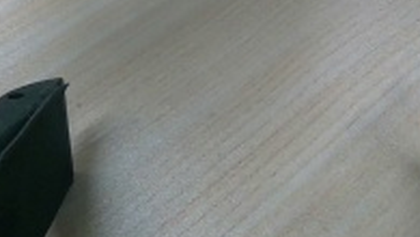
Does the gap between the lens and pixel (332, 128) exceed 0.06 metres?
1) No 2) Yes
2

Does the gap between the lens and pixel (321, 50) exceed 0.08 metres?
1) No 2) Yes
2

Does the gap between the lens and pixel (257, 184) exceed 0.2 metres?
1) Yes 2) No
2

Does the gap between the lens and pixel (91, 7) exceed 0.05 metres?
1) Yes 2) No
1

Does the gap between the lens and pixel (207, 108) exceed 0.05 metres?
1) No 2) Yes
2

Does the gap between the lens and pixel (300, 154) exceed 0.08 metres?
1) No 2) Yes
2

